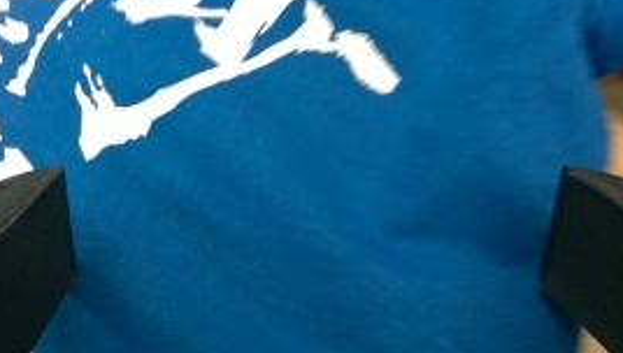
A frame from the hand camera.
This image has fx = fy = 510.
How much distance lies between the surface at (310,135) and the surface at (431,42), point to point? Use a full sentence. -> The segment joining the surface at (310,135) and the surface at (431,42) has a length of 0.037 meters.
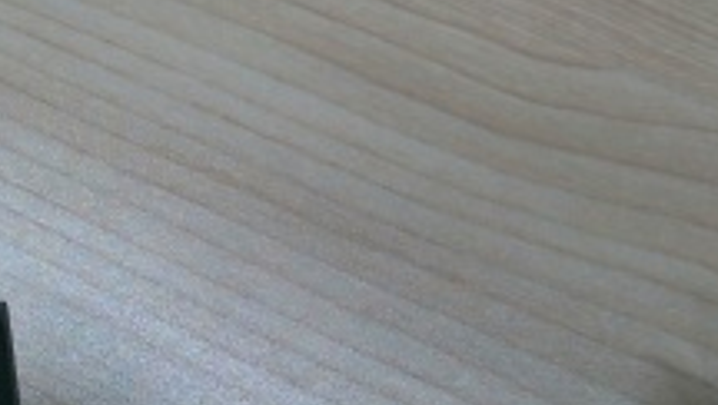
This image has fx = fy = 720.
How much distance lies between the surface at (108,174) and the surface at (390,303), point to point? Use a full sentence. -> The segment joining the surface at (108,174) and the surface at (390,303) has a length of 0.051 meters.
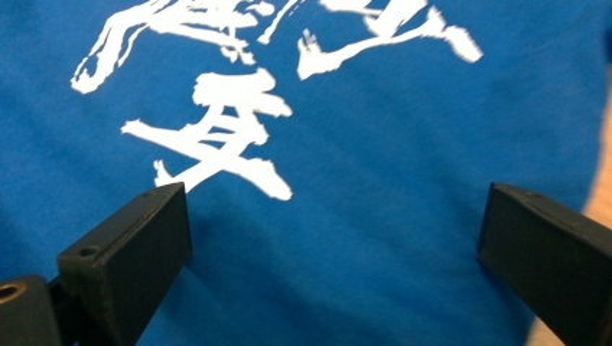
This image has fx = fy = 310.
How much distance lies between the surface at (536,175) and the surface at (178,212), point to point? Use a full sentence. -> The segment joining the surface at (536,175) and the surface at (178,212) has a length of 0.102 meters.
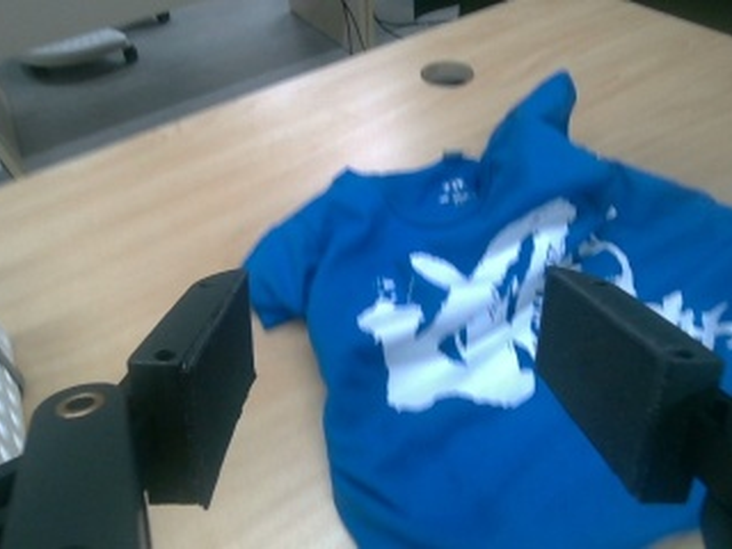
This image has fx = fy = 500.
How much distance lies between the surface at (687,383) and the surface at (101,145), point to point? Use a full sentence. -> The segment joining the surface at (687,383) and the surface at (101,145) has a length of 1.567 meters.
